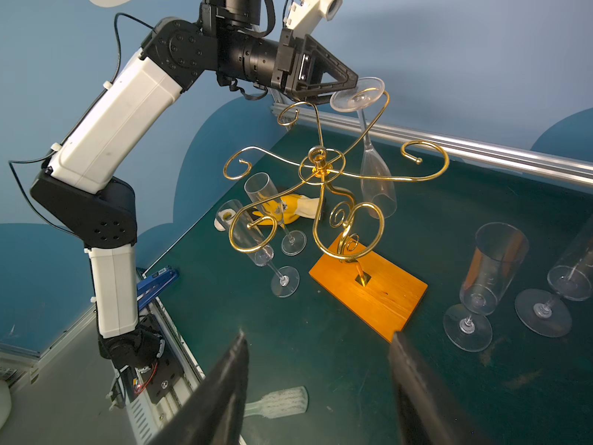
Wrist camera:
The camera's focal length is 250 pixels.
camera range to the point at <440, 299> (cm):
46
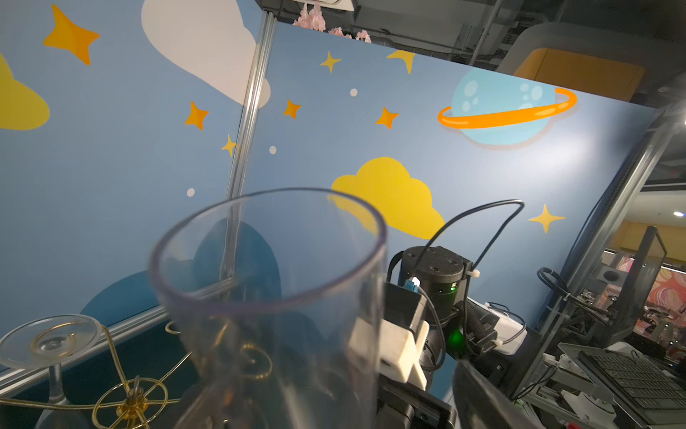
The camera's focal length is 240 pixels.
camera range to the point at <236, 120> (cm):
72
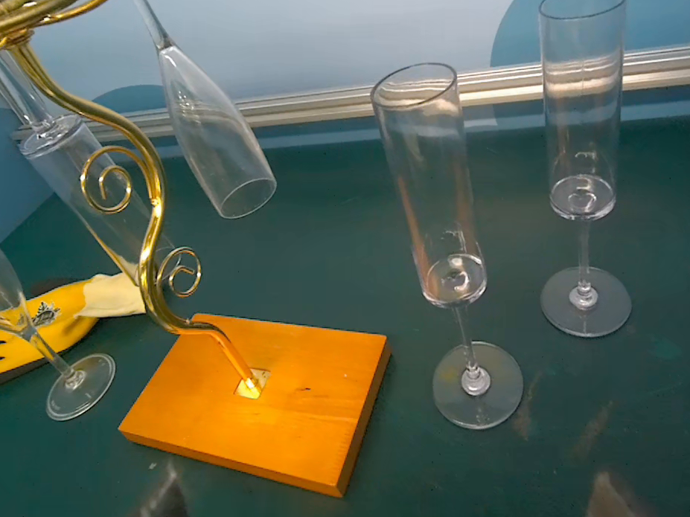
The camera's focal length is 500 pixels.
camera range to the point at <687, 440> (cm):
33
